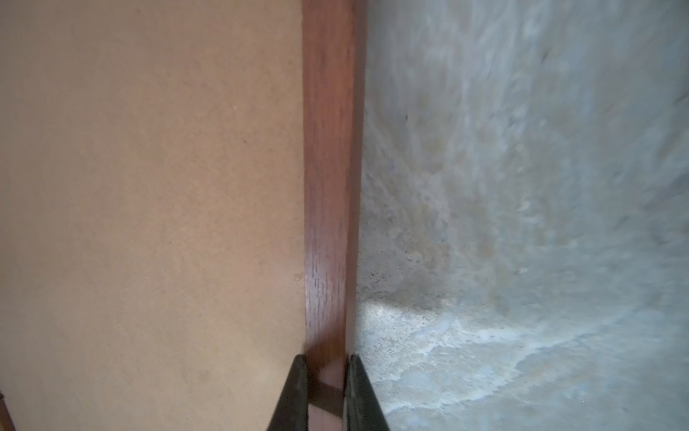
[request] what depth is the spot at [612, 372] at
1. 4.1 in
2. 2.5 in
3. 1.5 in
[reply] 1
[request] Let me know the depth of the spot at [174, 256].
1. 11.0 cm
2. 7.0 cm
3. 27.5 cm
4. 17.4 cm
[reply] 1
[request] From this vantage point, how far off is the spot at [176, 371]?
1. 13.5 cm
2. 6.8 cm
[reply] 1
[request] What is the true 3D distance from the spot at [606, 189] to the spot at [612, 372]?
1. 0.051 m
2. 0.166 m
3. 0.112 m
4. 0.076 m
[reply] 4
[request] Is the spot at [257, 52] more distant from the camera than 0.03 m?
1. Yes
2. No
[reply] 1
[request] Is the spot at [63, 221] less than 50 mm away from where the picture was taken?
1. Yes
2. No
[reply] 2
